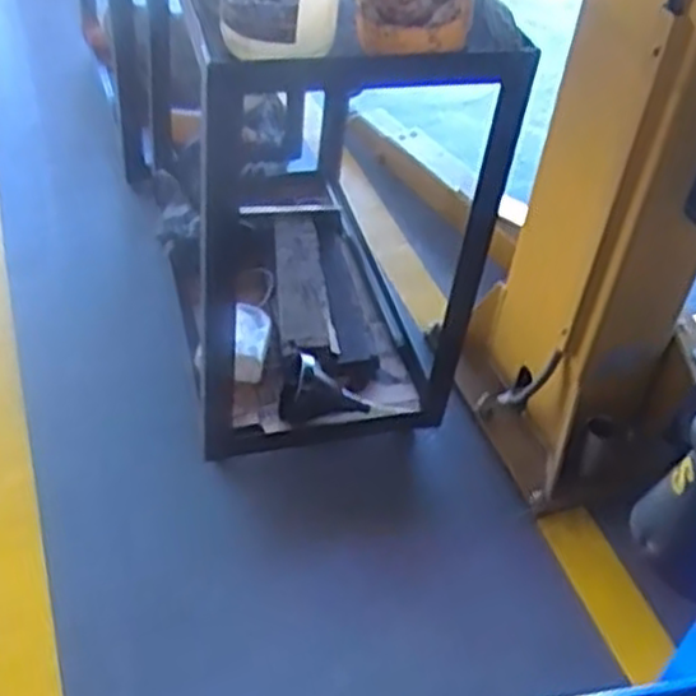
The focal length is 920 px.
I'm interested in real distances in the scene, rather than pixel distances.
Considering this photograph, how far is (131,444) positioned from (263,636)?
16.85 inches

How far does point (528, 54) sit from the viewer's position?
1.345m

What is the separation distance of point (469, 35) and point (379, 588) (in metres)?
0.972

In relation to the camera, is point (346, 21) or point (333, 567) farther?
point (333, 567)

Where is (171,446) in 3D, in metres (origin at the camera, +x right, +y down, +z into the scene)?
(-0.336, 0.185, 1.755)

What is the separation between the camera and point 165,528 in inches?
67.02

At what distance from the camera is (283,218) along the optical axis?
7.263ft

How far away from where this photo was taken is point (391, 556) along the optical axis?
5.707 feet

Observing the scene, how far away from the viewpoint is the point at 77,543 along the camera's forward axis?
1683 millimetres

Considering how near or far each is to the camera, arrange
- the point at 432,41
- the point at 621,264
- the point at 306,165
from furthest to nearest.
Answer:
the point at 306,165, the point at 621,264, the point at 432,41

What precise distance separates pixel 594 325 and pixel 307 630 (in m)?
0.737

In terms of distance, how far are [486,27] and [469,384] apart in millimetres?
973

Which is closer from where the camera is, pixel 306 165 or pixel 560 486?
pixel 560 486

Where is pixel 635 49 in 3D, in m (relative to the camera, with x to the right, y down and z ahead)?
(0.500, -0.521, 1.568)

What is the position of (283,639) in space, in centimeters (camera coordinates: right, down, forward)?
(-11.3, 49.9, 163.5)

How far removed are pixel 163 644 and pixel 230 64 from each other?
3.229 feet

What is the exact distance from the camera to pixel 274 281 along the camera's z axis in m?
2.063

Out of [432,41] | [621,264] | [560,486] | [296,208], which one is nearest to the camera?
[432,41]

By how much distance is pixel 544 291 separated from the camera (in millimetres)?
1978

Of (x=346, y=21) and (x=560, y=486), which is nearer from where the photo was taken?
(x=346, y=21)

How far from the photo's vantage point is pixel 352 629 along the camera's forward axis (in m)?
1.647

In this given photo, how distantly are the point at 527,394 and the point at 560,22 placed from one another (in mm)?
1122

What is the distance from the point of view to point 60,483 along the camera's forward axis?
1.711 m
